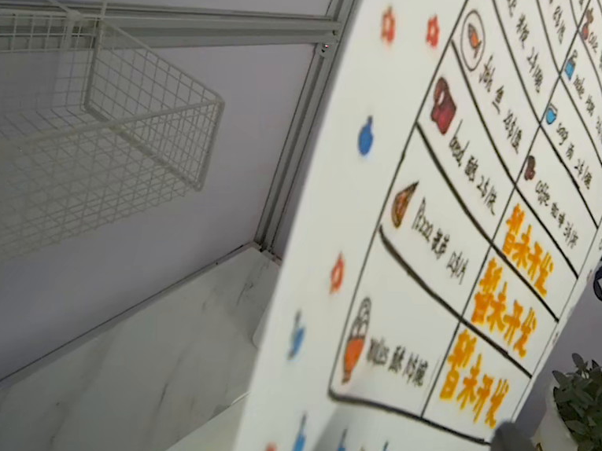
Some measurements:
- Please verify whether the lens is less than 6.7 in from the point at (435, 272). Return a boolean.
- true
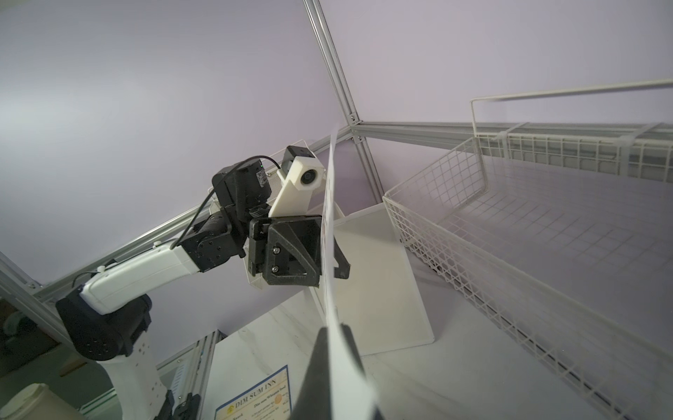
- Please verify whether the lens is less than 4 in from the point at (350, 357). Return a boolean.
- true
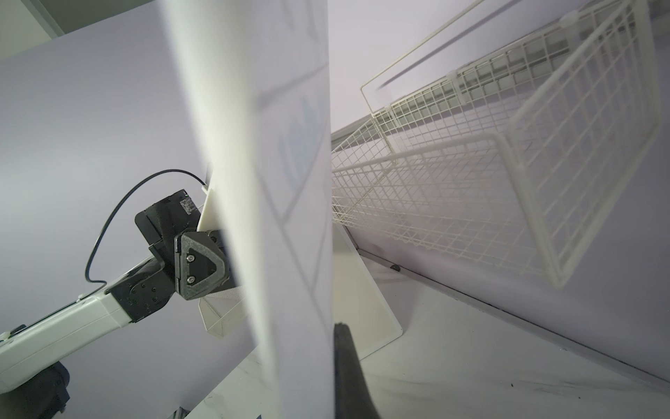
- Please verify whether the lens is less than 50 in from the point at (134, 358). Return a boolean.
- true
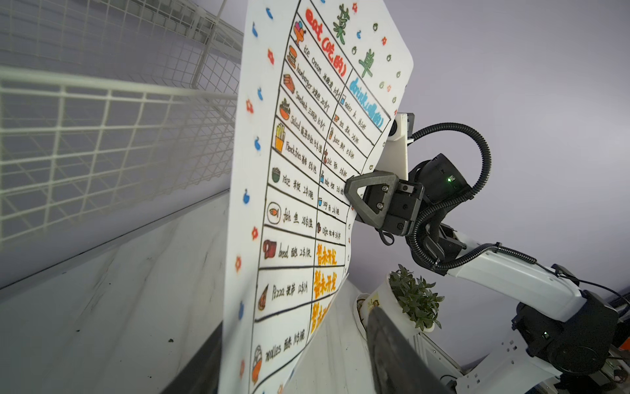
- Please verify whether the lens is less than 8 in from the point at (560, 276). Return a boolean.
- false
